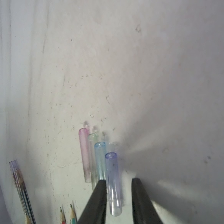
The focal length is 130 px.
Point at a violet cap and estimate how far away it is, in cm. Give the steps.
Position in the image: (113, 175)
Endpoints: (112, 152), (117, 216)
Size in the image = sqrt((117 - 112)**2 + (216 - 152)**2) = 64 px
Real size ~ 5.3 cm
Distance = focal length * real size / size in the image = 130 * 5.3 / 64 = 10.8 cm
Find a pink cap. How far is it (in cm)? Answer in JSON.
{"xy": [85, 155], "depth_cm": 12.0}
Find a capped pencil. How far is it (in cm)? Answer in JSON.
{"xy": [18, 175], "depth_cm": 31.2}
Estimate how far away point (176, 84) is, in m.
0.070
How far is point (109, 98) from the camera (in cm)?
10.1
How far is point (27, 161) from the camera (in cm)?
26.5
